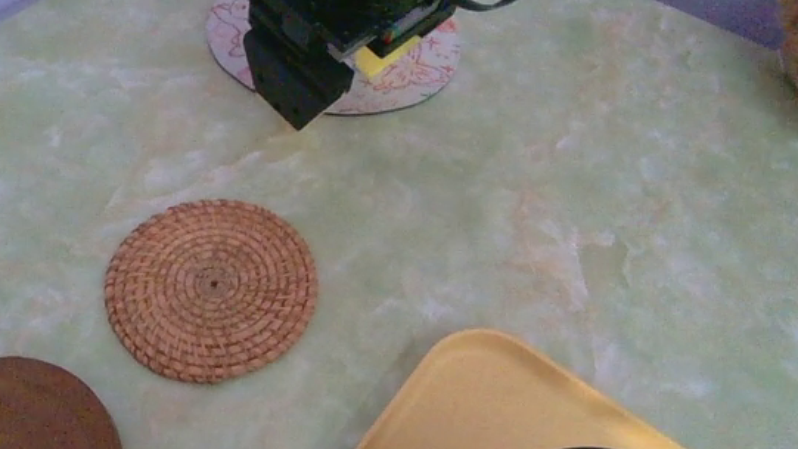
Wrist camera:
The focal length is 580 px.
- Which vertical edge of the frame is the closest one to the brown coaster at (x=210, y=293), right or left?
- left
- Pushing it away from the image centre, which direction does the brown coaster at (x=210, y=293) go: right or left?
- left
